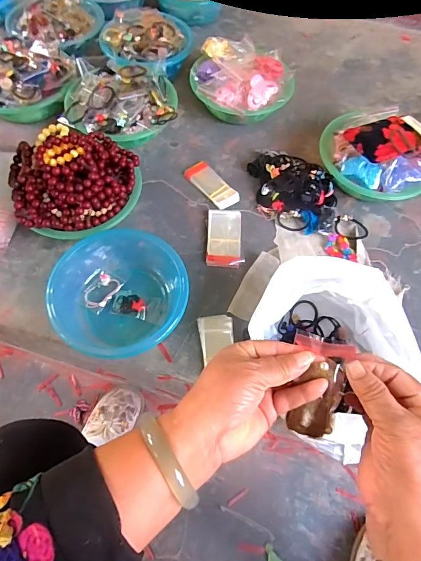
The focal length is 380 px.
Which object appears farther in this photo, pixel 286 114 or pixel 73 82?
pixel 286 114

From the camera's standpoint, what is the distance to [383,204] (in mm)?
814

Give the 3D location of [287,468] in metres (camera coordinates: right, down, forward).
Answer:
(0.152, 0.372, 0.743)

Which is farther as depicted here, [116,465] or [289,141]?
[289,141]

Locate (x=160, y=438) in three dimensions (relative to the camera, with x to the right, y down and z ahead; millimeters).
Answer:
(-36, 114, 272)

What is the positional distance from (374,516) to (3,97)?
0.954 m

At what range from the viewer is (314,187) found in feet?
2.490

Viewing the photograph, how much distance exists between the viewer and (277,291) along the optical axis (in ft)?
1.912

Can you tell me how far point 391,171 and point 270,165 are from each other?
9.35 inches

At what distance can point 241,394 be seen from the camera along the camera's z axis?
285 mm

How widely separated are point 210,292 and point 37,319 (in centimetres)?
31.3

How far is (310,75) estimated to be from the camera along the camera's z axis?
999mm

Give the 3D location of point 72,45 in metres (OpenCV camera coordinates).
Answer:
(-0.344, -0.588, 0.934)

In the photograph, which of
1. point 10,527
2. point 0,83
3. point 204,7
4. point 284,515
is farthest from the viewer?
point 204,7

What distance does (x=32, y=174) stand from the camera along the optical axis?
25.79 inches

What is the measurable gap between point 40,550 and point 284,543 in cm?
60.0

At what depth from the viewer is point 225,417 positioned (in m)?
0.279

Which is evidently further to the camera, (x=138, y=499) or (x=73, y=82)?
(x=73, y=82)

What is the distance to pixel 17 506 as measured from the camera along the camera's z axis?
24.8cm

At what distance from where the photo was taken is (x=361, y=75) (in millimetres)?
1012

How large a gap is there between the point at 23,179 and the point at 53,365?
0.390 metres

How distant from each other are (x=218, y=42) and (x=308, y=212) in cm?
47.1

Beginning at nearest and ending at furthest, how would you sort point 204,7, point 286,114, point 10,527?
point 10,527 → point 286,114 → point 204,7
